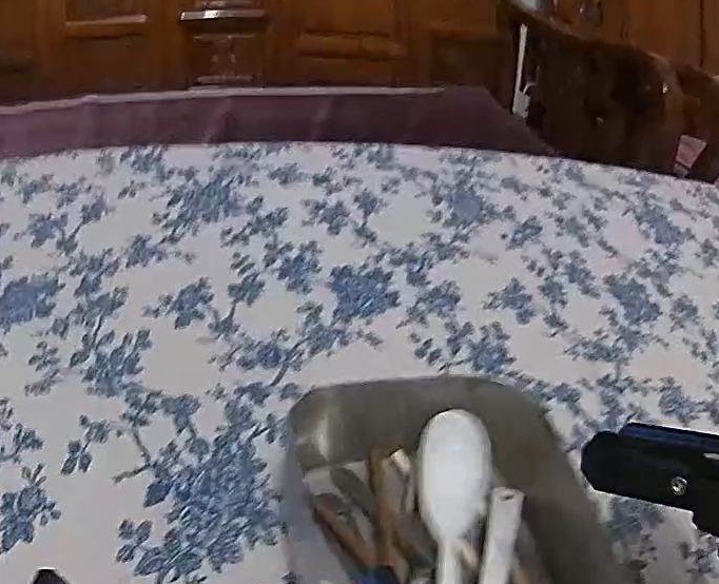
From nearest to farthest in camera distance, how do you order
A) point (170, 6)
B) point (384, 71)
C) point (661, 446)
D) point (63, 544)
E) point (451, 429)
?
point (661, 446) < point (63, 544) < point (451, 429) < point (170, 6) < point (384, 71)

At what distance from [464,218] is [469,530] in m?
0.343

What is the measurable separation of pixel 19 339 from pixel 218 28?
0.979 m

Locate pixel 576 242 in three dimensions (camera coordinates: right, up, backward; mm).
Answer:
(198, 50, -568)

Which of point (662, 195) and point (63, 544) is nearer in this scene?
point (63, 544)

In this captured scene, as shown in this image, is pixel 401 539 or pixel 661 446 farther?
pixel 401 539

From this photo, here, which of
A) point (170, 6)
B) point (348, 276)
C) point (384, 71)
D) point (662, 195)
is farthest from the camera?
point (384, 71)

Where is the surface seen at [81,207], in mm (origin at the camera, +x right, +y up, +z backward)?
(-231, 79, -514)

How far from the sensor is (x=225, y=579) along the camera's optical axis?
25.2 cm

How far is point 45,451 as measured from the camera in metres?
0.293

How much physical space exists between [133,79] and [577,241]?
3.049 feet

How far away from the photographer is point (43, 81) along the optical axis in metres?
1.114

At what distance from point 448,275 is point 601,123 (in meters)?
0.660

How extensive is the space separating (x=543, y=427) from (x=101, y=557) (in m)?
0.210

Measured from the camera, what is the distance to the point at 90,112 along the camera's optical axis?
1.038m

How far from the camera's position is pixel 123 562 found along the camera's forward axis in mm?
249

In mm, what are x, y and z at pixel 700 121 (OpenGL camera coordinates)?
(554, 292, -918)

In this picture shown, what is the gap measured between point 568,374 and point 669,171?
60.0cm

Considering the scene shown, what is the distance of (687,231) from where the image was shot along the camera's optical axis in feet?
2.144

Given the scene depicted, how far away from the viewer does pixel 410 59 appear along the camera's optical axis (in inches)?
50.35

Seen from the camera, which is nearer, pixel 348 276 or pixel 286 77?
pixel 348 276

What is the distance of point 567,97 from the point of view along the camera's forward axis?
1.078 metres

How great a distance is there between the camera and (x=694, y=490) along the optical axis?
0.147 meters
